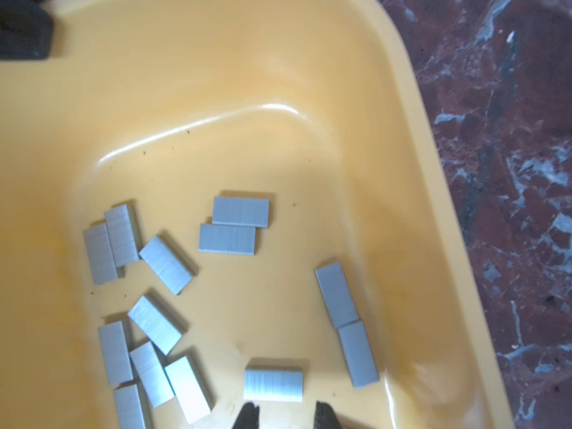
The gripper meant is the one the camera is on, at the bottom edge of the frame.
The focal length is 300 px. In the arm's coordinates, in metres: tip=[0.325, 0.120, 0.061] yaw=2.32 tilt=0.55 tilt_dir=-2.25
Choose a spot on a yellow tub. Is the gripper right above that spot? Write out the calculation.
Yellow tub: at (201, 90)
Spot straight below the gripper: (288, 368)
Gap right in the image ≈ -0.039 m
Gap up in the image ≈ 0.121 m
Image right, in the arm's axes = (cos(yaw), sin(yaw)) = (cos(2.32), sin(2.32)) = (-0.681, 0.732)
Image up, in the arm's axes = (-sin(yaw), cos(yaw)) = (-0.732, -0.681)
Move = gap right × image right + gap up × image up = -0.039 × (-0.681, 0.732) + 0.121 × (-0.732, -0.681) = (-0.062, -0.111) m
Goal = tip + move = (0.325, 0.120) + (-0.062, -0.111) = (0.263, 0.009) m
Length of the move = √((-0.062)² + (-0.111)²) = 0.127 m
Lined up (within 0.02 m)? 0.127 ≥ 0.02, so no
